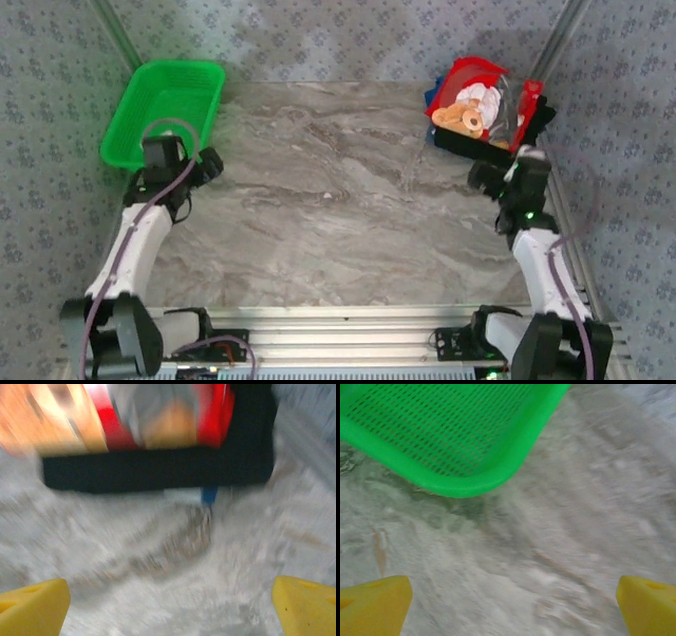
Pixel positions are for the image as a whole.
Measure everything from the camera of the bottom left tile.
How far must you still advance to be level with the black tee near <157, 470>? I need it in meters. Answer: That'd be 0.120 m.
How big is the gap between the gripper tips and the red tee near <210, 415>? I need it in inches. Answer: About 4.8 in.
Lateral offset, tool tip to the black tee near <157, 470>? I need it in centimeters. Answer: Probably 1.1 cm left.
